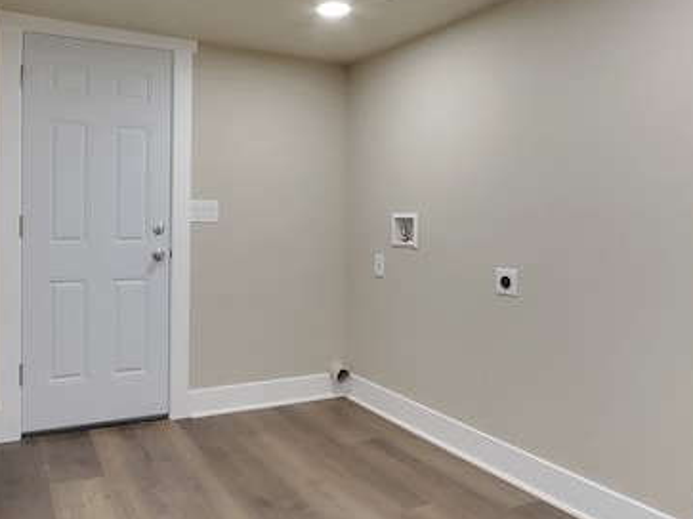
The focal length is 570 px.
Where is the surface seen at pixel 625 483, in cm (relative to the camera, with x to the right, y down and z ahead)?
(100, 81, 230)

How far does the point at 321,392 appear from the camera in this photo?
12.2ft

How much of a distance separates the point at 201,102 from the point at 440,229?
1.52m

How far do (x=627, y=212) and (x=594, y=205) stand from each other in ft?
0.42

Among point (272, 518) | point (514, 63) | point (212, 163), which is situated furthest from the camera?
point (212, 163)

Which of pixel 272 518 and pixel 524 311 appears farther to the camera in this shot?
pixel 524 311

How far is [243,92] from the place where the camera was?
10.8 feet

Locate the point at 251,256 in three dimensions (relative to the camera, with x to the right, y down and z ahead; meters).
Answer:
(-0.60, -0.02, 3.41)

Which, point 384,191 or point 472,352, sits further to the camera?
point 384,191

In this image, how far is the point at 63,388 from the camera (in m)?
2.85

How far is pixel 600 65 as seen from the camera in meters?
2.30

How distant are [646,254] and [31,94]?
281 cm

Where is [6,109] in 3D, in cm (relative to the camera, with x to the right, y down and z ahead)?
(-169, -75, 257)

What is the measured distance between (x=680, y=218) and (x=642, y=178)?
193mm

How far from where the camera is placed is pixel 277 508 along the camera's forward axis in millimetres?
2300

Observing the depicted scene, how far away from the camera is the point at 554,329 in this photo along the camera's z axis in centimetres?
253

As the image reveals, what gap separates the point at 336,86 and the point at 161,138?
125cm

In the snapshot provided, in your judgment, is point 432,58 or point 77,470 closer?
point 77,470

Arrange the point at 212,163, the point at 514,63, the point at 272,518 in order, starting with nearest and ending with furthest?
the point at 272,518 → the point at 514,63 → the point at 212,163

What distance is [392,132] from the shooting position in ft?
11.1

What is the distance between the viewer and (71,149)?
2769mm

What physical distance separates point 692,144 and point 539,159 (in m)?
0.59

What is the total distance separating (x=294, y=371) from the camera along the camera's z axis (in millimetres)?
3621
